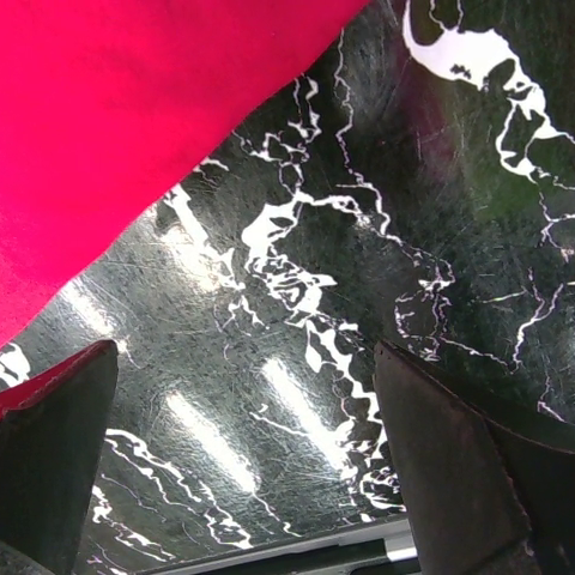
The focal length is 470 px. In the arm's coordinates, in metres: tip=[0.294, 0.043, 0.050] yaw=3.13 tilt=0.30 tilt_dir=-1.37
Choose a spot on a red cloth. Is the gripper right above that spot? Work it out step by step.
Red cloth: at (25, 125)
Spot straight below the gripper: (250, 280)
Gap right in the picture ≈ -0.072 m
Gap up in the picture ≈ 0.061 m
Picture right, in the arm's axes = (cos(yaw), sin(yaw)) = (cos(3.13), sin(3.13)) = (-1.000, 0.012)
Picture up, in the arm's axes = (-sin(yaw), cos(yaw)) = (-0.012, -1.000)
Move = gap right × picture right + gap up × picture up = -0.072 × (-1.000, 0.012) + 0.061 × (-0.012, -1.000) = (0.071, -0.062) m
New position = tip + move = (0.294, 0.043) + (0.071, -0.062) = (0.365, -0.019) m
Length of the move = √(0.071² + (-0.062)²) = 0.094 m
Lined up (within 0.02 m)? 0.094 ≥ 0.02, so no
